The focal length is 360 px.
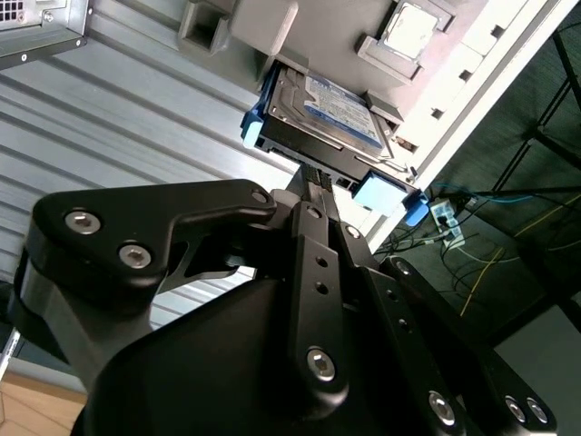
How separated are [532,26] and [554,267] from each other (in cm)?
151.6

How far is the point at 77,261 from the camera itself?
6.6 cm

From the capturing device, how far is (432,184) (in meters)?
1.309

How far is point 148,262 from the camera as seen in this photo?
0.234 feet

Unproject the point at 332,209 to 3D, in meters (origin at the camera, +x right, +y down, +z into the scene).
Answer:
(0.017, -0.003, 0.139)

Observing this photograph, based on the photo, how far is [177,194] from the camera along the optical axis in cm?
9.4

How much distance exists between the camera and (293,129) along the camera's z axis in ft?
0.651

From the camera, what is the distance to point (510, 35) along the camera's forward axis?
0.306m

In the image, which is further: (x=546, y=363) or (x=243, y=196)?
(x=546, y=363)

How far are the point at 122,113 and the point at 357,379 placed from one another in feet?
1.194

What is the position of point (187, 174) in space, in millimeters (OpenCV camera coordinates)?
(-112, -46, 395)

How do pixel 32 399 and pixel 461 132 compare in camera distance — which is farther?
pixel 32 399

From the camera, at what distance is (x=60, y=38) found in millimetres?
287

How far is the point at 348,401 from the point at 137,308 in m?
0.045

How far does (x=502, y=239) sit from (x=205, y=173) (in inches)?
53.17

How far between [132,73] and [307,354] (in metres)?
0.349

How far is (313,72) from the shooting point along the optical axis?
1.041 ft

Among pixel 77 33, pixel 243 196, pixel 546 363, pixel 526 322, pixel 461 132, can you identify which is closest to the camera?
pixel 243 196

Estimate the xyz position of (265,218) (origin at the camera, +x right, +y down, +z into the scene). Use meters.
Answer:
(-0.007, 0.001, 0.111)

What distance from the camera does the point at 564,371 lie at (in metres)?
1.401

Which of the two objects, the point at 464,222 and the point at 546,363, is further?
the point at 546,363

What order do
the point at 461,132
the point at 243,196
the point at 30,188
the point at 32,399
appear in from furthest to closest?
the point at 32,399 > the point at 30,188 > the point at 461,132 > the point at 243,196

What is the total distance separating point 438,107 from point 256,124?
0.230 m
